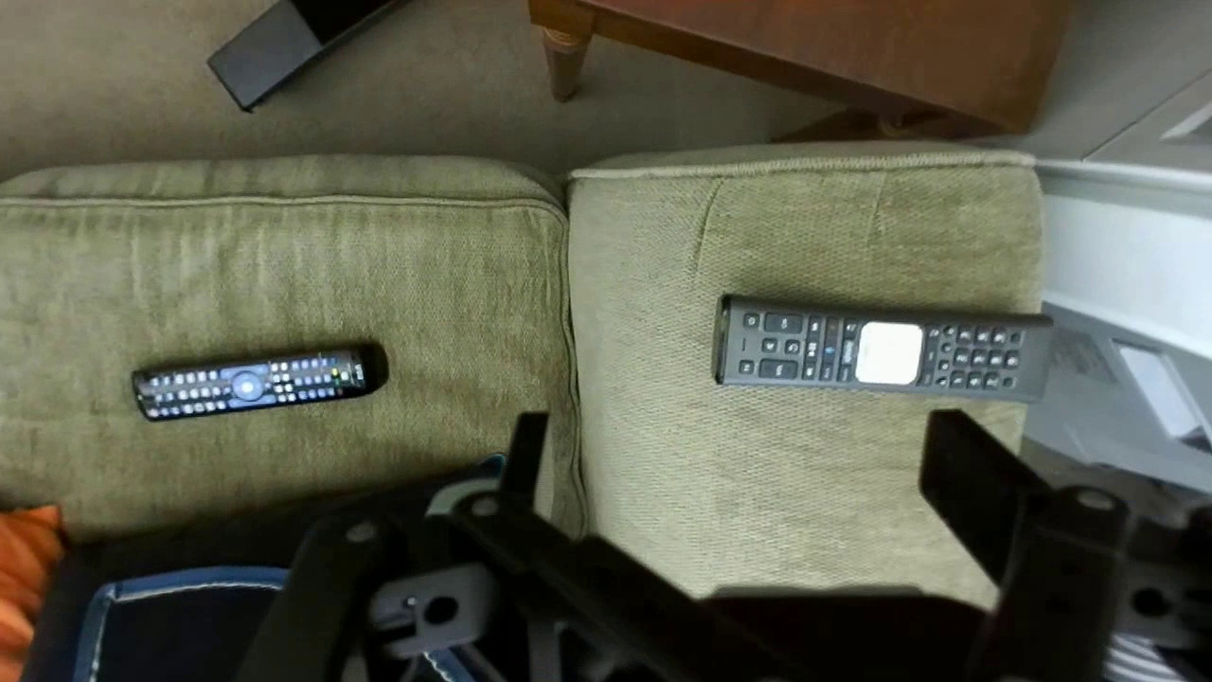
Query: If this image were displayed normally, would the remote near column 973, row 356 show up on the right or left half?
Result: right
Query: Sorting the image centre and the remote near column 973, row 356 by x descending, which comes first, the object or the centre?
Result: the object
